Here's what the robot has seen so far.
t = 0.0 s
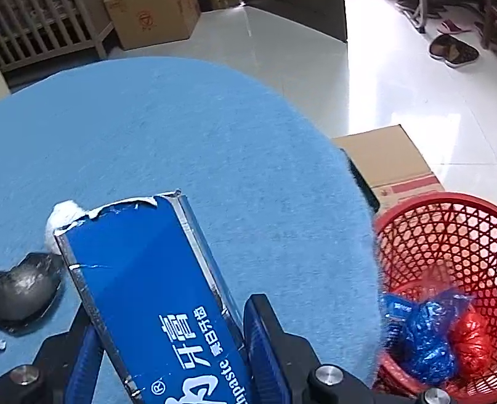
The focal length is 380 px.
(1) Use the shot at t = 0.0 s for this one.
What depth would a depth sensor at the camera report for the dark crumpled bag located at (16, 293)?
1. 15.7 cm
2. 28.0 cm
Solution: 2
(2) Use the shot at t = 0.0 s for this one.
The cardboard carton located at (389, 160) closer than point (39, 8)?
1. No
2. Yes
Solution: 2
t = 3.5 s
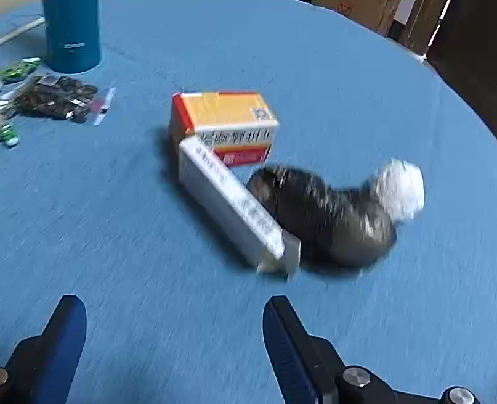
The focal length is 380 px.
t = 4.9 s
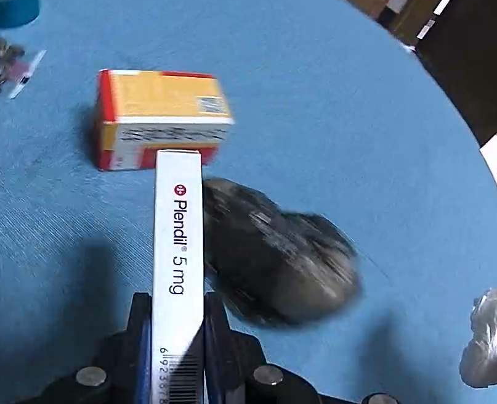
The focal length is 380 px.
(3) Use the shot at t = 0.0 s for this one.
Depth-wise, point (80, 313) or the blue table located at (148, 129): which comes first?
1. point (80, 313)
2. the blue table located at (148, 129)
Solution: 1
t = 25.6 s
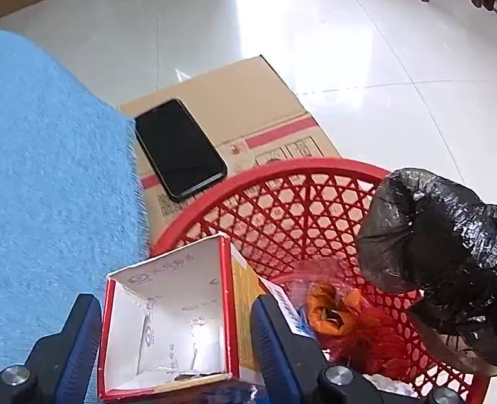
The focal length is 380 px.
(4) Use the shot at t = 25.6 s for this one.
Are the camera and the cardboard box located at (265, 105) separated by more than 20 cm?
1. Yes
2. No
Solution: 1
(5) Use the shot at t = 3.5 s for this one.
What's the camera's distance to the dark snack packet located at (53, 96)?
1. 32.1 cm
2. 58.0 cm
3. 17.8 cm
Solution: 1
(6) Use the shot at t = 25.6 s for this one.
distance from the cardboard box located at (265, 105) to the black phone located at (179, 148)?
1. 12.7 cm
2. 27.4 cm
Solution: 1
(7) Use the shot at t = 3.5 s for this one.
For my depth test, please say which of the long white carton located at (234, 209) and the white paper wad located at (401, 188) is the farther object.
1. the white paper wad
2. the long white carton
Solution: 1
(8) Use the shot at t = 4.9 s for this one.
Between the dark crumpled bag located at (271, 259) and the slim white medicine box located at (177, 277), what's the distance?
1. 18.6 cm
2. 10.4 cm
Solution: 2
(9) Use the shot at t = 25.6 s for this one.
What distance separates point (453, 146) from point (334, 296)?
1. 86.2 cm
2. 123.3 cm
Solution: 1
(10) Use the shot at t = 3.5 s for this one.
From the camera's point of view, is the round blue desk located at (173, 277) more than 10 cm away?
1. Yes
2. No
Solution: 1
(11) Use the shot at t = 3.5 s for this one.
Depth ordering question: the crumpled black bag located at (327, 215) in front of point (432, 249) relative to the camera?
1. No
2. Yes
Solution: 2
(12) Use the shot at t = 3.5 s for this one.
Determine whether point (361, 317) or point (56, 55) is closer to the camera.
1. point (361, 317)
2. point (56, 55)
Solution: 1
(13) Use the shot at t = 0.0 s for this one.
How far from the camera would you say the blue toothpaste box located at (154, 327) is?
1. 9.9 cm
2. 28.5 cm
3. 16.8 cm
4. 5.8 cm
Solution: 1
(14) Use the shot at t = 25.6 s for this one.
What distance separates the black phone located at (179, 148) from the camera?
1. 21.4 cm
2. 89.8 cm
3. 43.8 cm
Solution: 3
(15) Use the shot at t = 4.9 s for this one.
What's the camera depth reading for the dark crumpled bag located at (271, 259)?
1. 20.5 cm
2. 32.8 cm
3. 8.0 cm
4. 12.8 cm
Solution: 1
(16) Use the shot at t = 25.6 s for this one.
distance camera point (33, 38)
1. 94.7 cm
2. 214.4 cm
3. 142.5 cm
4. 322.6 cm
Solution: 3
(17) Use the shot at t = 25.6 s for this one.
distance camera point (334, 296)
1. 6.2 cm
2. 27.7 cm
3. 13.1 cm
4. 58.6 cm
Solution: 2
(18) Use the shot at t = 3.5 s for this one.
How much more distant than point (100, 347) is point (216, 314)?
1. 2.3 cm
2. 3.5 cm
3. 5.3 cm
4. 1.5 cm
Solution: 2
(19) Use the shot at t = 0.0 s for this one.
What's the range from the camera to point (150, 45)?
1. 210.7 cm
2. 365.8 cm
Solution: 1
